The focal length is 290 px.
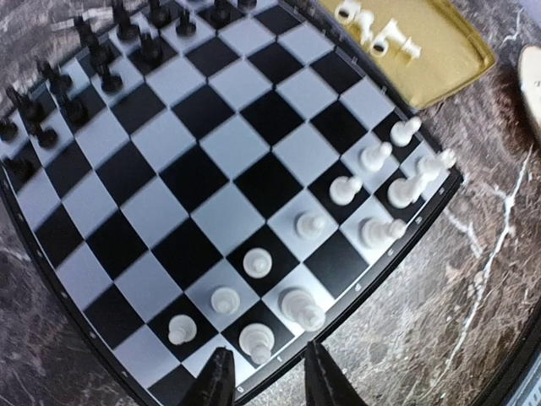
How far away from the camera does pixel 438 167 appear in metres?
0.167

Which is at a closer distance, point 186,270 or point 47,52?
point 186,270

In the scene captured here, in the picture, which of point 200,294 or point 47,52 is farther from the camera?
point 47,52

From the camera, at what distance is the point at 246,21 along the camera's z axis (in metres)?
0.192

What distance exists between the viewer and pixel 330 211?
6.81 inches

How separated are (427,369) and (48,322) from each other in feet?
0.947

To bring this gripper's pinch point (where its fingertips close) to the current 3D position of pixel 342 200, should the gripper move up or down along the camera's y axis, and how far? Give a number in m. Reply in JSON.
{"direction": "up", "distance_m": 0.056}

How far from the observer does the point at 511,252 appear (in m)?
0.199

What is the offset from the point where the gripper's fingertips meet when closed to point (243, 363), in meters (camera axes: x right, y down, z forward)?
(-0.014, 0.040, 0.061)

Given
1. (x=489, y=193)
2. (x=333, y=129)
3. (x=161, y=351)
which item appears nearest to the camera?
(x=161, y=351)

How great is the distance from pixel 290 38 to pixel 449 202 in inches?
7.00

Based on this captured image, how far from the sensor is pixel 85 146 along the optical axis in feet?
0.544

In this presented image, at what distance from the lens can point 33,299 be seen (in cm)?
16.1

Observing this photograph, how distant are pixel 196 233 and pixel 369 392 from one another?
0.550 ft

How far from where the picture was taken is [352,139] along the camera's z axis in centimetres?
18.2

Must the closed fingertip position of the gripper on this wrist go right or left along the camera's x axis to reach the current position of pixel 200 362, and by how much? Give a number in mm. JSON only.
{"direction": "left", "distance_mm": 39}

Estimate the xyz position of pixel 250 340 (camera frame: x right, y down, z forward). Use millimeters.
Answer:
(-7, 76, 150)

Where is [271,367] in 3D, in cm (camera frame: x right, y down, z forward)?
(0.5, 9.7, 15.4)

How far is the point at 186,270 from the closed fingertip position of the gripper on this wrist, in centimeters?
8.4

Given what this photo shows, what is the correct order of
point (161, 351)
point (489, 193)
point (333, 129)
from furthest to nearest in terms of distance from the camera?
1. point (489, 193)
2. point (333, 129)
3. point (161, 351)

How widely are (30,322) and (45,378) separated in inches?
1.80

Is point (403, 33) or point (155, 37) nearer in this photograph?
point (155, 37)

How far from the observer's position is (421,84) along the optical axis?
0.215 m

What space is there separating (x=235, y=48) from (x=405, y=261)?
0.195 meters

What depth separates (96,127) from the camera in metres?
0.169

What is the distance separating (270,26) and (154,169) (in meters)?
0.137

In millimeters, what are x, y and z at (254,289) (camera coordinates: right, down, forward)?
(-5, 49, 161)
